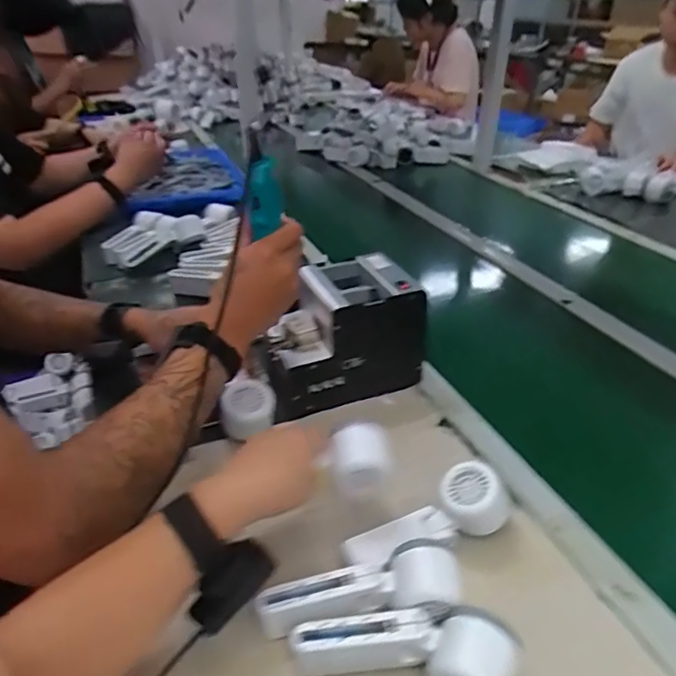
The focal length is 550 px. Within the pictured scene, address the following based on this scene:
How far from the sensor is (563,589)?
0.471 m

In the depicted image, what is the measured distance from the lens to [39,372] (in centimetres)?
111.1

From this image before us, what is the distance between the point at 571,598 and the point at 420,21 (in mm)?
1986

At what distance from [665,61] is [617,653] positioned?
5.119ft

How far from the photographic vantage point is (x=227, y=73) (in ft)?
6.134

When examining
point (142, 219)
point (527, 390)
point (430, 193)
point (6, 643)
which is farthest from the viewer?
point (430, 193)

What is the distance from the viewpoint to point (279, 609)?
1.420ft

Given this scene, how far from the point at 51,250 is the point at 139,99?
104.1 centimetres

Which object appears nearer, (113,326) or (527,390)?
(113,326)

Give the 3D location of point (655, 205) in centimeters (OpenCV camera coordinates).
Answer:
(74.5, -31.0, 128.0)

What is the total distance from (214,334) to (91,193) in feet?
2.205

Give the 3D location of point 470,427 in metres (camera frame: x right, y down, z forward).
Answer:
(0.161, 0.108, 0.660)

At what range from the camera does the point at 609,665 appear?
424mm

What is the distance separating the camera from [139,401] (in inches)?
18.83

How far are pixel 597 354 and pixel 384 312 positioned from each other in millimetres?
813

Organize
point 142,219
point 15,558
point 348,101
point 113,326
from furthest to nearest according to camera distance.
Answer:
point 348,101 > point 142,219 > point 113,326 > point 15,558

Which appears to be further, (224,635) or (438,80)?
(438,80)

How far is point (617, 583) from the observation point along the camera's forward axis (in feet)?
1.582

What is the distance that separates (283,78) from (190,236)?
125.9 centimetres

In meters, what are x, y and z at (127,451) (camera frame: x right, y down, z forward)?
(-0.171, 0.092, 0.443)

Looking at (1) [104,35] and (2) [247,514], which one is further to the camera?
(1) [104,35]

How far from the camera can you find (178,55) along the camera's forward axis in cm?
180.9

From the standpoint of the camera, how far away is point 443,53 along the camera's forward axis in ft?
6.527
